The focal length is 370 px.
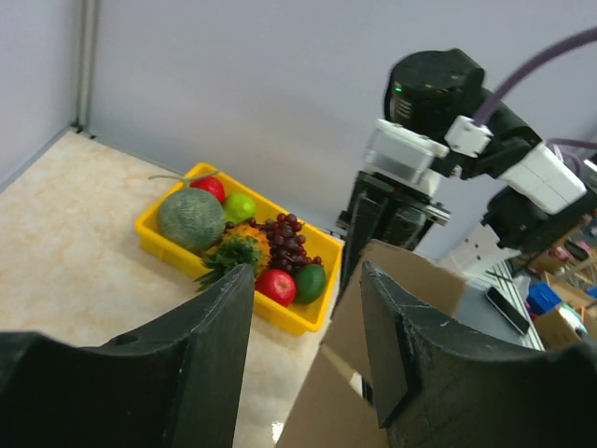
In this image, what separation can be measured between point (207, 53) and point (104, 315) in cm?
51.6

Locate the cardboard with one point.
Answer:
(322, 411)

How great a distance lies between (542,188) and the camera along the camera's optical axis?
444 mm

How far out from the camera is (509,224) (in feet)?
1.761

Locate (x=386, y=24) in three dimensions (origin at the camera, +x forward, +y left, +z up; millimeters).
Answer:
(661, -152, 365)

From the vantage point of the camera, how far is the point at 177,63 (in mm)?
729

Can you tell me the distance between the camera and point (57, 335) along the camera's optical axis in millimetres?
508

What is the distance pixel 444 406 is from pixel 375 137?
0.199 m

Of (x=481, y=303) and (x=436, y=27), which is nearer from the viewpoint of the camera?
(x=436, y=27)

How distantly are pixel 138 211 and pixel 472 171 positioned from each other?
60.8 cm

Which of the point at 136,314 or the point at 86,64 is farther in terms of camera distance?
the point at 86,64

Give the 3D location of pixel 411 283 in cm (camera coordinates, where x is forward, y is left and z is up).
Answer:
(15.5, -4.6, -2.5)

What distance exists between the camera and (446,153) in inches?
9.15

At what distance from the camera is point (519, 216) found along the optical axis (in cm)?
52.8

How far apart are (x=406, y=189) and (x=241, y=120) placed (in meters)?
0.601

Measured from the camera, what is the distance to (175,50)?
71.3 cm

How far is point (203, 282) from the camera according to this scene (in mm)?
580

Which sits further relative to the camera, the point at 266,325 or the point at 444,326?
the point at 266,325
